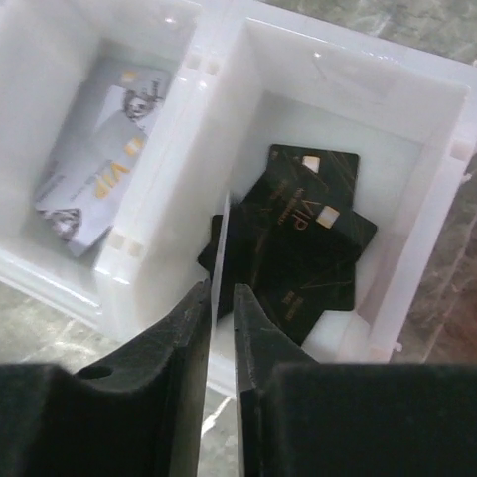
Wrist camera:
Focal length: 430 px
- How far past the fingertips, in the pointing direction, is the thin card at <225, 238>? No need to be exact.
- 0.08 m
